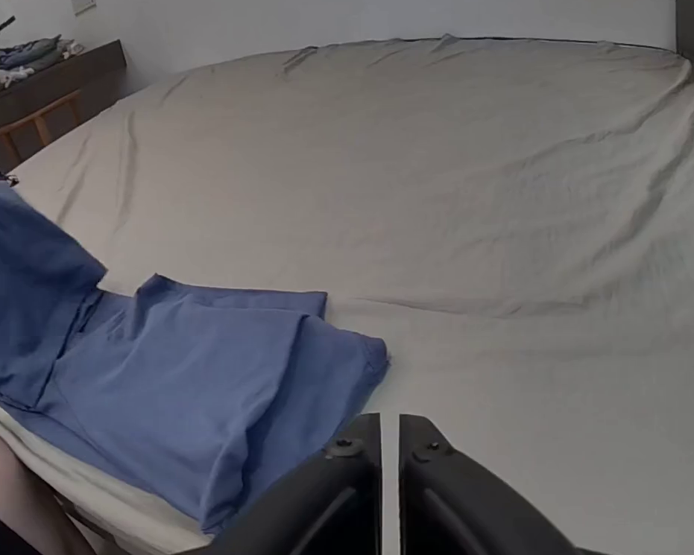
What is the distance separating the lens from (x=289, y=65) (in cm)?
117.1

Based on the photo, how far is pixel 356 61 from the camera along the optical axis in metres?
1.07

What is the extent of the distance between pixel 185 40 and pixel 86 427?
169.0 centimetres

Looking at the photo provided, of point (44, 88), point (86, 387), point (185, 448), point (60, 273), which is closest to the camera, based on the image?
point (185, 448)

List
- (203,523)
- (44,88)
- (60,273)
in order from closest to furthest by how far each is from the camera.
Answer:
1. (203,523)
2. (60,273)
3. (44,88)

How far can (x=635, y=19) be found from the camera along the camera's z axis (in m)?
0.96

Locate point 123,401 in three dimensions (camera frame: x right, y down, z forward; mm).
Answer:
(-159, 89, 268)

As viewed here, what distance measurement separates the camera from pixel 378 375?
275 mm

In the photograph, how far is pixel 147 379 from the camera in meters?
0.28

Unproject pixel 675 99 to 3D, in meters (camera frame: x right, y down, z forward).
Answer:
(0.604, -0.322, 0.571)

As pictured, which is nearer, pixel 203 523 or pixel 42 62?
pixel 203 523

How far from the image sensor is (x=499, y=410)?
0.777 ft

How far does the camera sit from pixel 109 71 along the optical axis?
154.2cm

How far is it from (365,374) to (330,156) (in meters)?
0.38

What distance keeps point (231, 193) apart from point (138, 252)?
144 mm

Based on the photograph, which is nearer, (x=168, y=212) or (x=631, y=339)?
(x=631, y=339)

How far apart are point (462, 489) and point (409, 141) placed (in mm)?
549

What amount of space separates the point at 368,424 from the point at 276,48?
1601mm

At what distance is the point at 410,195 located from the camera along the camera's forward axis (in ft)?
1.47

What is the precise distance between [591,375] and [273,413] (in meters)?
0.20

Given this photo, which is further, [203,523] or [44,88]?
[44,88]

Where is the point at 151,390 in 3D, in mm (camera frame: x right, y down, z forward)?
(-137, 80, 271)

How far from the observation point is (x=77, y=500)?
22.7 centimetres
